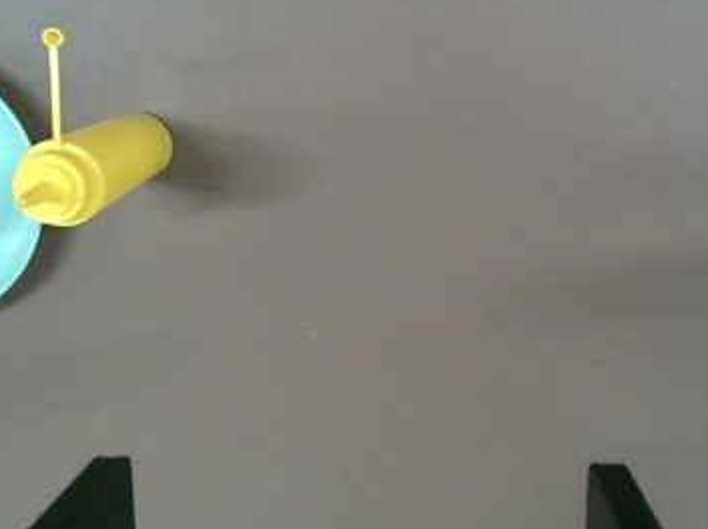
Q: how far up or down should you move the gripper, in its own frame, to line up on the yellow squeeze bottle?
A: 4.3 centimetres up.
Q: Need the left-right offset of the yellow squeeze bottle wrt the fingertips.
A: 16.8 centimetres to the left.
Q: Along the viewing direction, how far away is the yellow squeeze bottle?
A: 40.6 centimetres.
